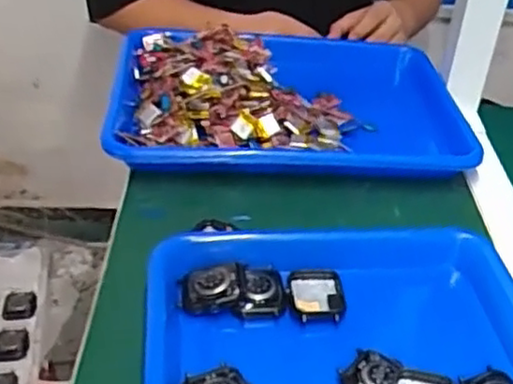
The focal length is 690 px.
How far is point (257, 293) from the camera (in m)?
0.472
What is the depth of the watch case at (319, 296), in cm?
48.0
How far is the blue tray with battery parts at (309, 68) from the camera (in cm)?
68.4
